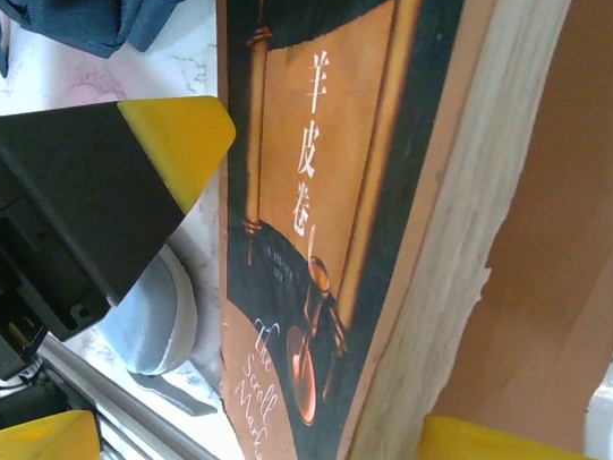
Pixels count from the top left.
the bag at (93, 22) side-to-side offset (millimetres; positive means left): 72
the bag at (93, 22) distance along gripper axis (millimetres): 148
